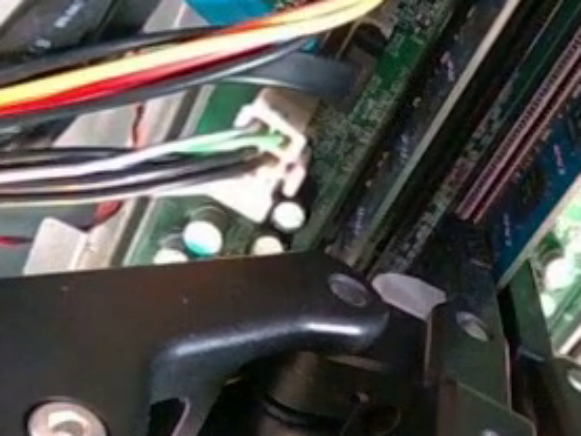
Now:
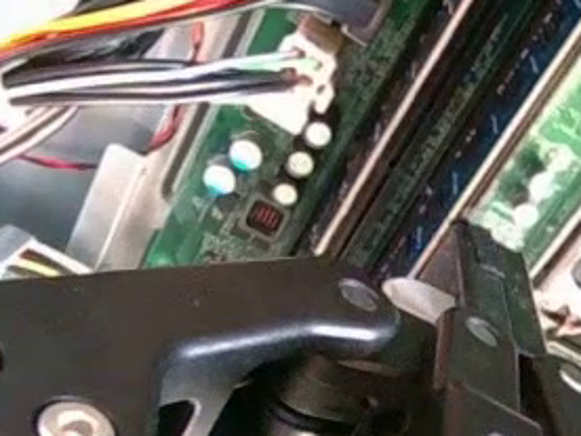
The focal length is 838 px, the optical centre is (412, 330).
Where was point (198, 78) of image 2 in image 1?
[130, 169]
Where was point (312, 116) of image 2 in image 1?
[280, 199]
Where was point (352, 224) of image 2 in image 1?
hidden
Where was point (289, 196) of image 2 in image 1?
hidden
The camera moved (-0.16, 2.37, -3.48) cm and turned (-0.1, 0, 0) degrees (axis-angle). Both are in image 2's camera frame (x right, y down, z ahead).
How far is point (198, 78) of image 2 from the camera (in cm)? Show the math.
Match in image 1: (130, 169)
Lens distortion: small
With the camera's turn undone = (130, 169) rotated by (0.1, 0, 0) degrees = (130, 167)
Parallax in y = 167 - 78 = 89 px
Pixels from centre = 167 - 330 = -163 px
Depth = (focal length * move down - pixels from centre * move ahead) / parallax = (838 * 2.37 - (-163) * (-3.48)) / 89 = (1986.06 - 567.24) / 89 = 1418.82 / 89 = 15.9 cm
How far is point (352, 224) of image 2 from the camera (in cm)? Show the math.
Match in image 1: hidden, so can't triangulate
Depth by eye ≈ 21.1 cm
